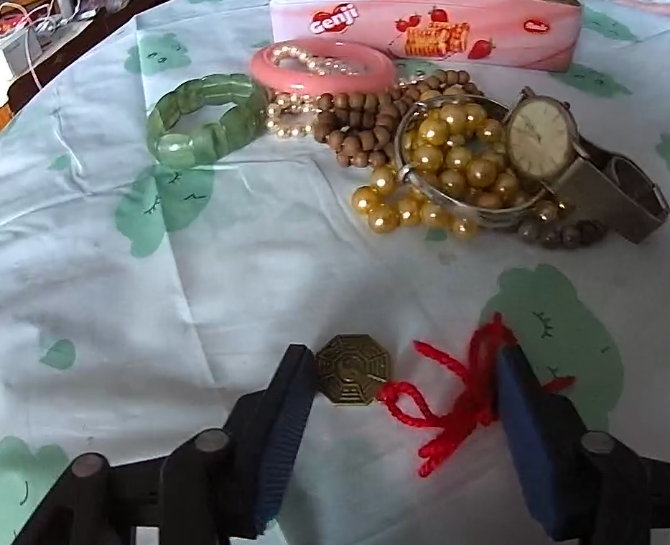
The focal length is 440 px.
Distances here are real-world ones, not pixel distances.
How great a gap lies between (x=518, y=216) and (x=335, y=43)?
6.48 inches

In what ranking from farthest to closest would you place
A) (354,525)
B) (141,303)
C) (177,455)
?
(141,303) > (354,525) > (177,455)

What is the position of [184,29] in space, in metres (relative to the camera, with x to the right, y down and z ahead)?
(-0.123, -0.181, 0.289)

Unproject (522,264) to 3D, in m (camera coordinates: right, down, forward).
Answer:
(0.067, -0.002, 0.148)

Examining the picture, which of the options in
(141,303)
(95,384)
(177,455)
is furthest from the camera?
(141,303)

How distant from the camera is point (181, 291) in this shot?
0.151 meters

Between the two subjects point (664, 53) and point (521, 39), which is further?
point (664, 53)

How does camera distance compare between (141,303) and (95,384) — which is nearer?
(95,384)

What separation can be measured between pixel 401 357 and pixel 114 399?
90mm

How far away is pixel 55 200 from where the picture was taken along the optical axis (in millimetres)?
180

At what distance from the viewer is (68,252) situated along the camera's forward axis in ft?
0.528

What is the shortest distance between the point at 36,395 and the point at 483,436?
14.0cm

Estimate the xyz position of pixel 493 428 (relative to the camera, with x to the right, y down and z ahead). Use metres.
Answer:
(0.042, 0.044, 0.111)

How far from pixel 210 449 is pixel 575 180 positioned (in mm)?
130

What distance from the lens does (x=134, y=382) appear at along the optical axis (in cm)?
12.6

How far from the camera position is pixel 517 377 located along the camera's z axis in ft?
0.311

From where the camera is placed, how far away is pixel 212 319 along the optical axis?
0.468 ft

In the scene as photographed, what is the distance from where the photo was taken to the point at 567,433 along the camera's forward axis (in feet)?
0.243

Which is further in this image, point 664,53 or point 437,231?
point 664,53

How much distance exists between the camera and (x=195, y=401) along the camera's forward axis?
12.2 cm

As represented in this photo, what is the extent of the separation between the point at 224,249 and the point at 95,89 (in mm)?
182

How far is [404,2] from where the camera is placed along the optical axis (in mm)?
220

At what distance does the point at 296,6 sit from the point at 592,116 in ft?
0.608
